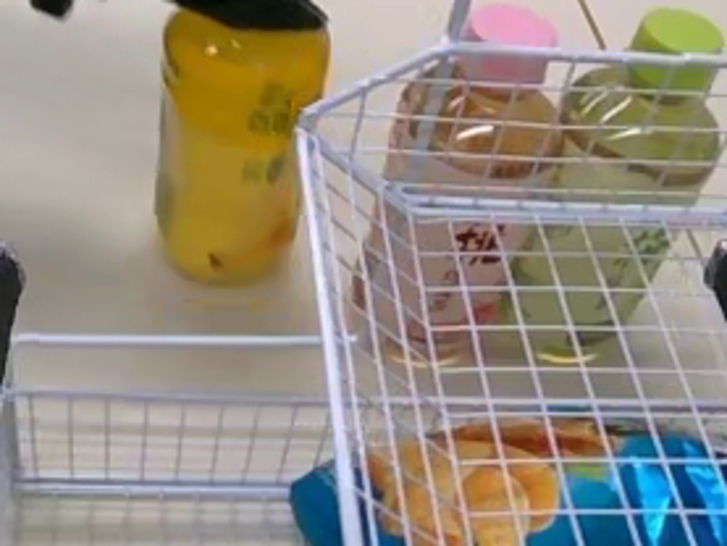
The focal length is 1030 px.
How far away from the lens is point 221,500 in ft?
1.360

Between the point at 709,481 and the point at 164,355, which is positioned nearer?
the point at 709,481

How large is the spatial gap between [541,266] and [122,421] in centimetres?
18.5

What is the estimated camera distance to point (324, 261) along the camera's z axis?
267mm

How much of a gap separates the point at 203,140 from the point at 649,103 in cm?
16.9

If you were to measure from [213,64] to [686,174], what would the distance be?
0.627ft

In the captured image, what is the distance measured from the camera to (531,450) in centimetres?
33.5

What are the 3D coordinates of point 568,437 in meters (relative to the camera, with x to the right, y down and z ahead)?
(0.064, 0.050, 0.334)

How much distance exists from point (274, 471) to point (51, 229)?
0.159 meters

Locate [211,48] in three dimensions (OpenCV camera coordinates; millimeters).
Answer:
(-54, -79, 354)

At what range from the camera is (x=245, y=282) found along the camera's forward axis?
1.558 ft

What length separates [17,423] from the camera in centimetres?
41.2

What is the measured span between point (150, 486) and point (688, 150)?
24.8 centimetres

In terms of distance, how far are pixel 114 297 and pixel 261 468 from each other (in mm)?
104

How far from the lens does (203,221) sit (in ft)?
1.418

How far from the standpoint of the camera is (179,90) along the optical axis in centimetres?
37.1

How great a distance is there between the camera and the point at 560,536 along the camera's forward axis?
0.307 m

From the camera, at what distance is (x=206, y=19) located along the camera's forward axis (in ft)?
1.155

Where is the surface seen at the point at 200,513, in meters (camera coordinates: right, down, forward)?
(-0.064, 0.093, 0.410)
